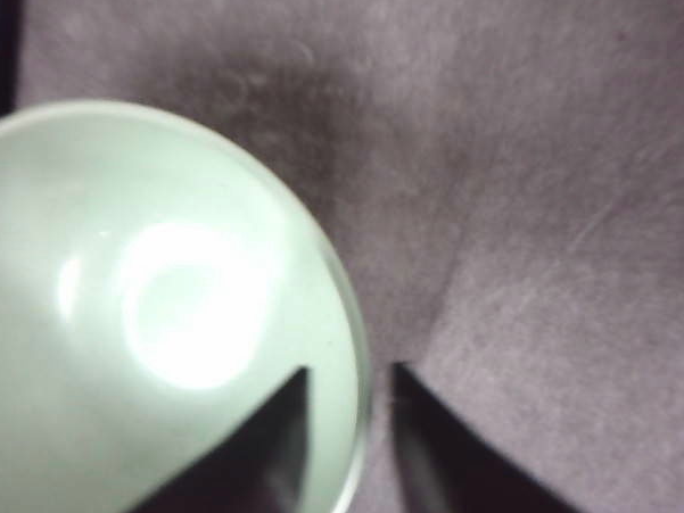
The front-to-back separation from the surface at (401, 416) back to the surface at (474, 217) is six centimetres.
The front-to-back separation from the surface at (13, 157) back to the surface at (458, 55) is three centimetres.
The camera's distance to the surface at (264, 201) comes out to fourteen centimetres.
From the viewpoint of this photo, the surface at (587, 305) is sixteen centimetres away.
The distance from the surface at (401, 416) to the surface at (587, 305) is nine centimetres.
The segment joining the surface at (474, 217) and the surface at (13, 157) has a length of thirteen centimetres.
